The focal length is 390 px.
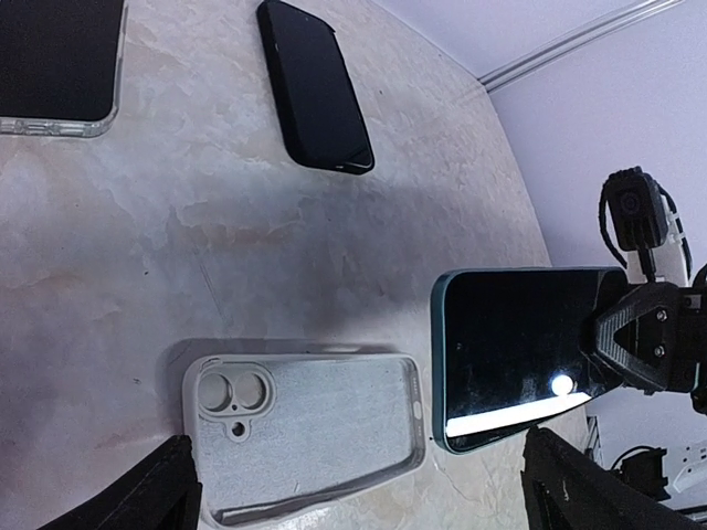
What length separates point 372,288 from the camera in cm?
25.2

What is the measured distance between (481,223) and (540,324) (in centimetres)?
29.2

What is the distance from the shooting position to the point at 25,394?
9.7 centimetres

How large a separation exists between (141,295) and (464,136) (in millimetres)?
453

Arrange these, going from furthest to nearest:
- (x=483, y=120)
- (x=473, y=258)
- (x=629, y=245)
1. (x=483, y=120)
2. (x=473, y=258)
3. (x=629, y=245)

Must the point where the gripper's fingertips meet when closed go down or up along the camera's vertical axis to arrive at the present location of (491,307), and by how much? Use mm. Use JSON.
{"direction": "up", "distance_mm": 35}

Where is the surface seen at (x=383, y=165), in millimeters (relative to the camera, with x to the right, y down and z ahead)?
(24, -82, 309)

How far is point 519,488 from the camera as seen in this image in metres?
0.329

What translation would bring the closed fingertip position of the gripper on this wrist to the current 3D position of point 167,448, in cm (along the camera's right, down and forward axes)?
(-4.8, -0.5, -1.2)

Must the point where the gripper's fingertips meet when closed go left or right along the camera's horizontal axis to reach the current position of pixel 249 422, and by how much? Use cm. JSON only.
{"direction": "left", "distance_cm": 4.8}

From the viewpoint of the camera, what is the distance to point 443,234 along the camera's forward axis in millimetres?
347

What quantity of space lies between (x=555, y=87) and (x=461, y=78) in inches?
10.00

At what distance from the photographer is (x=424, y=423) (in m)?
0.250

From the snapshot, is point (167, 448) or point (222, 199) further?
point (222, 199)

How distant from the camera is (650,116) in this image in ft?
1.792

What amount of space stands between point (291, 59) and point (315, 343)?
0.622 feet

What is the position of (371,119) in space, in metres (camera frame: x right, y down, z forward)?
(0.015, -0.124, 0.317)

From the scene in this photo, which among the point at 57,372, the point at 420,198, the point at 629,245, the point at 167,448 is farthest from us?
the point at 420,198

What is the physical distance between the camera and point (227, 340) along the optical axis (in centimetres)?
16.6

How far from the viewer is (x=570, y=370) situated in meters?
0.161

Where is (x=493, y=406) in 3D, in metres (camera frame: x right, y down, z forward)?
(0.053, 0.054, 0.137)

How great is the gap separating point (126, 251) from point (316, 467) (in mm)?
135

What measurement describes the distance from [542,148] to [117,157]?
75.8 cm

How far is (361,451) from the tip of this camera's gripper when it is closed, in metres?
0.120

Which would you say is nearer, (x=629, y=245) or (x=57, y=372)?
(x=57, y=372)

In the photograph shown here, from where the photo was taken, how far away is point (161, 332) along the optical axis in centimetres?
14.5
